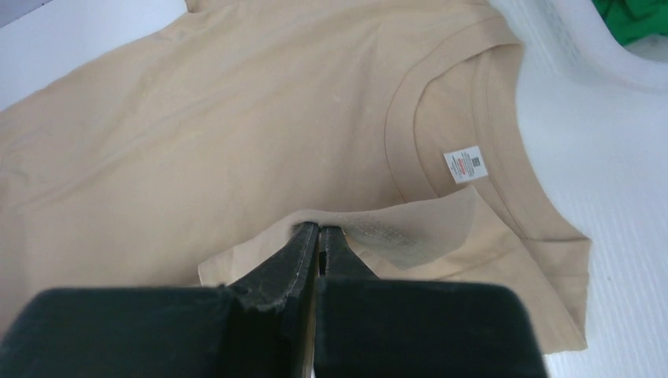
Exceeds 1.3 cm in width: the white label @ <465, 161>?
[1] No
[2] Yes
2

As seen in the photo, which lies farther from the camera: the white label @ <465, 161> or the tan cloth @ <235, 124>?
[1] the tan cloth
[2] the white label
1

